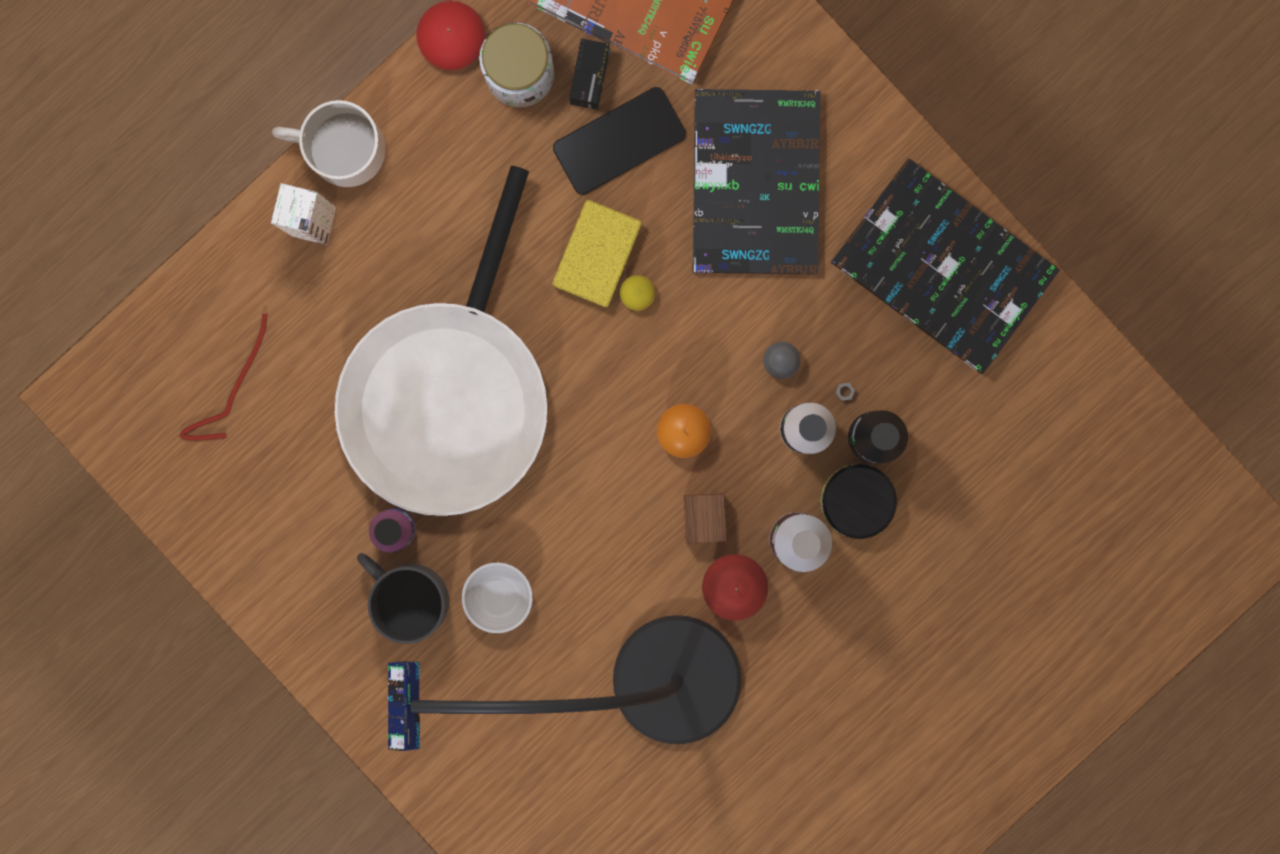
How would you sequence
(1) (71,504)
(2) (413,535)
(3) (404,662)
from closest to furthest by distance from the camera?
(3) (404,662)
(2) (413,535)
(1) (71,504)

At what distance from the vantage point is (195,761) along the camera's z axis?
403.9cm

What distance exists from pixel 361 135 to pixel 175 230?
72.3cm

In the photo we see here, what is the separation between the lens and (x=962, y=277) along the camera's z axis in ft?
11.07

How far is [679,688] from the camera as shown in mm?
3282

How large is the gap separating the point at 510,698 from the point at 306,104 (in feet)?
3.41

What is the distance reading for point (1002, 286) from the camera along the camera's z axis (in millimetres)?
3374

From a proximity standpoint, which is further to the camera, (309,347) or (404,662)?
(309,347)

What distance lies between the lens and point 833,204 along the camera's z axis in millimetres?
3400

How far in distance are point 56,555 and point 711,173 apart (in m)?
1.19

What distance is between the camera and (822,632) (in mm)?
3397

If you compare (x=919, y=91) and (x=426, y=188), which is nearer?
(x=426, y=188)

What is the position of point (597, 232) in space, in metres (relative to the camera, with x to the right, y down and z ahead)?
(-0.048, -0.220, 3.366)

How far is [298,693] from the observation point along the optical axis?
3.40 meters

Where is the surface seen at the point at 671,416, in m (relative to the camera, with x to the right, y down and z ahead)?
(0.036, -0.012, 3.348)

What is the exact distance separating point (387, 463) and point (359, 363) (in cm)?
12.0

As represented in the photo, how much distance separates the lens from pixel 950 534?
11.147ft
